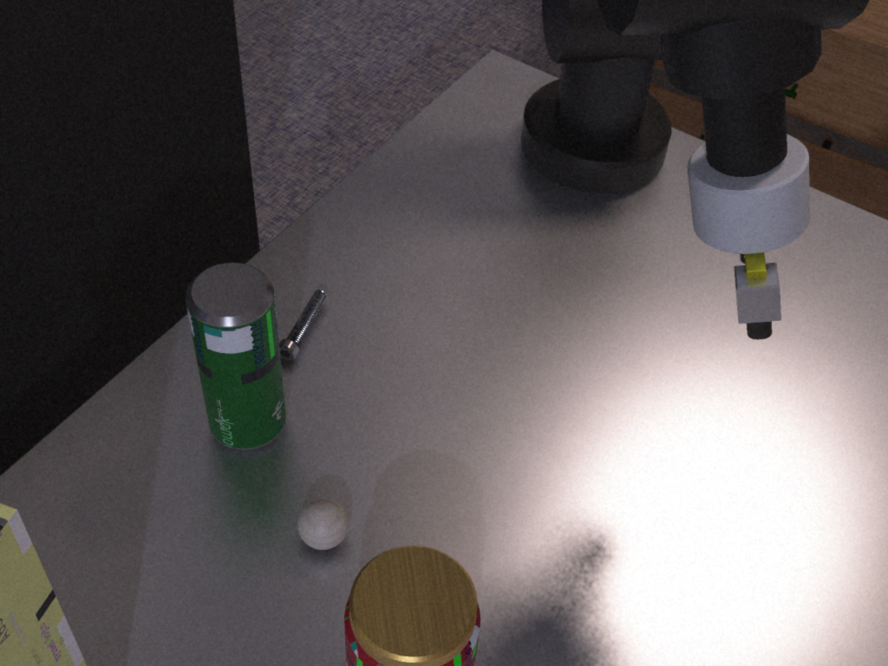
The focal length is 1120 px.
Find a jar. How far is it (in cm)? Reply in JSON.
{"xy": [412, 611], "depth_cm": 58.5}
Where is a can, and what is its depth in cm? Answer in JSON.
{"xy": [238, 354], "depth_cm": 68.3}
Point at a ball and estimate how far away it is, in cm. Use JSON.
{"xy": [323, 524], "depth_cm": 69.3}
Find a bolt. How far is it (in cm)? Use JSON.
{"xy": [301, 326], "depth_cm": 82.2}
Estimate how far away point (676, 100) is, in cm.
198.9
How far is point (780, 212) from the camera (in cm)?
57.4
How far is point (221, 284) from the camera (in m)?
0.680
